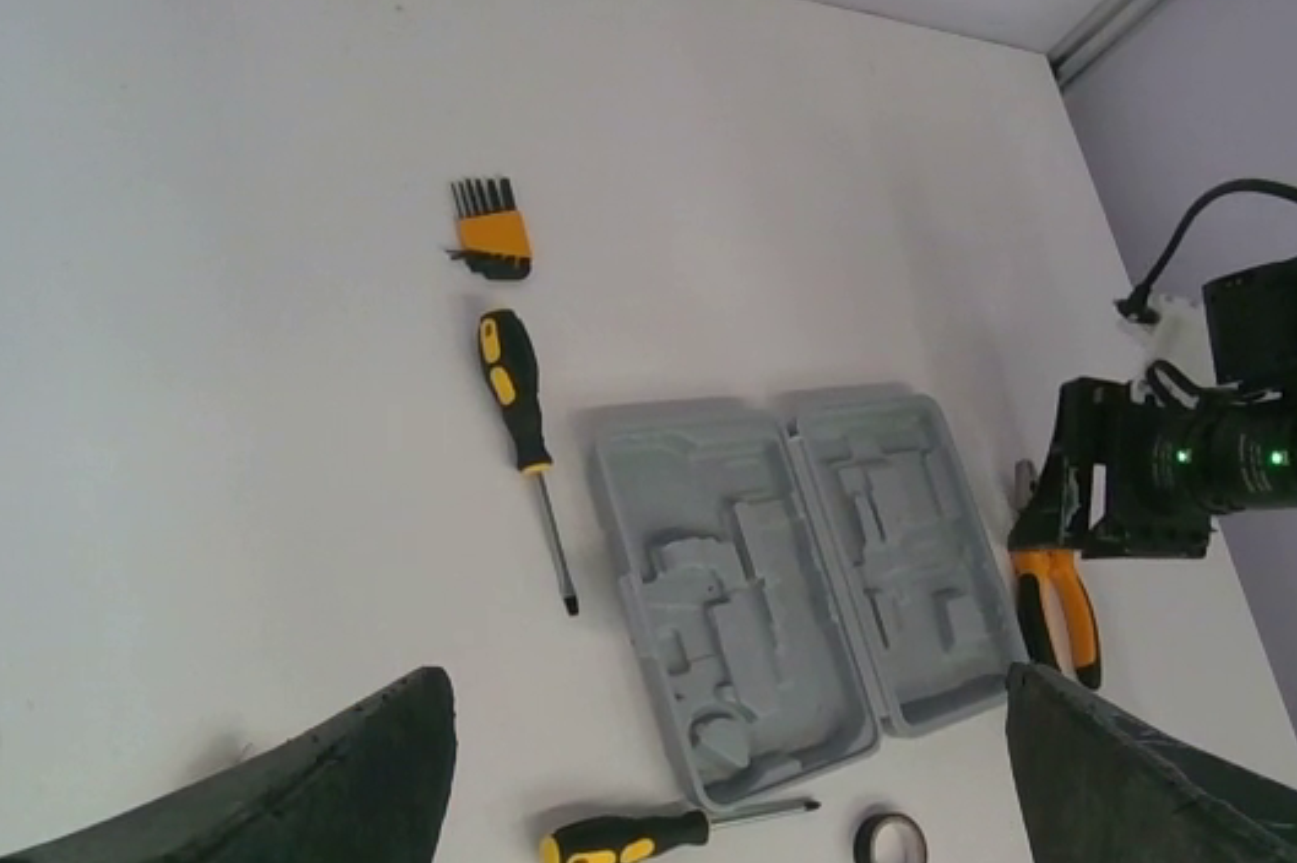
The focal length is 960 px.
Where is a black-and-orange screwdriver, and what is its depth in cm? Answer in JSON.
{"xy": [508, 366], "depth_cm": 46.9}
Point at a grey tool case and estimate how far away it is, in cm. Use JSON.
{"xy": [815, 594], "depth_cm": 54.0}
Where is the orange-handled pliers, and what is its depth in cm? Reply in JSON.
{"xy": [1038, 567], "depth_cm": 62.5}
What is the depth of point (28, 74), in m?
0.414
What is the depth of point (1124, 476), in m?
0.544
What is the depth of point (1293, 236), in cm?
75.9
